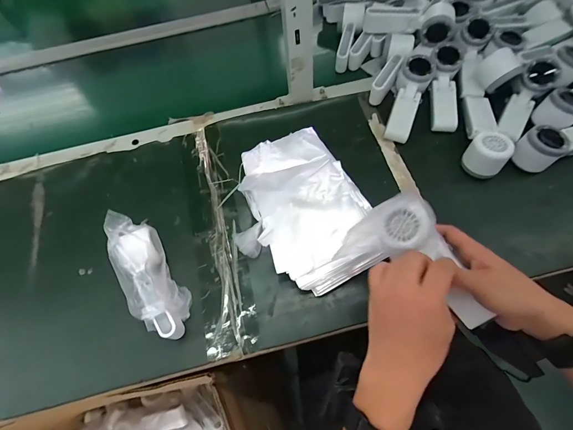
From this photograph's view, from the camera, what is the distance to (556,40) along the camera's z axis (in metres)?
0.567

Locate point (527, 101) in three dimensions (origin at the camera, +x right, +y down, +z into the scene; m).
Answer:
(0.404, -0.191, 0.525)

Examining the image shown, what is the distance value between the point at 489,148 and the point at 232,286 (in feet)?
1.411

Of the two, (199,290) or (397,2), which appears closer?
(199,290)

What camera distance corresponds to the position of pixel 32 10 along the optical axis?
1384 millimetres

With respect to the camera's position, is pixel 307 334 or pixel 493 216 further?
pixel 493 216

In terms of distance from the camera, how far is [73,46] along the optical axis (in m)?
0.807

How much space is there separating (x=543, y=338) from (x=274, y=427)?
53.4cm

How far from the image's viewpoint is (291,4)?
1.426 ft

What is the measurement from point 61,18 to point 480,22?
5.901 ft

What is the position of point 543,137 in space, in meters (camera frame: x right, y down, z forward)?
(0.370, -0.111, 0.451)

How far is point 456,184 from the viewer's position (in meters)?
0.524

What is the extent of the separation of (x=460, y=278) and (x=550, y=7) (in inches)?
24.70

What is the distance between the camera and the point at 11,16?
99.9 centimetres

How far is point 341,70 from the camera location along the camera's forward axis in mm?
636

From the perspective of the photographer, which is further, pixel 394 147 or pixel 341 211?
pixel 394 147

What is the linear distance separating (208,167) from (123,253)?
0.686 feet

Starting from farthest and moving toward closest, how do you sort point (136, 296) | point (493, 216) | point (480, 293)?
point (493, 216) > point (136, 296) > point (480, 293)

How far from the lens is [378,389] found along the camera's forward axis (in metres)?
0.284

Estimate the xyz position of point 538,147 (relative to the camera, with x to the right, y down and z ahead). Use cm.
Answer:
(38.0, -10.2, 47.2)

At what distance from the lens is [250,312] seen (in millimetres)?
436

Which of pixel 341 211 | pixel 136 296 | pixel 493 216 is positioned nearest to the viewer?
pixel 136 296

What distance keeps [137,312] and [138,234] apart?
108 millimetres
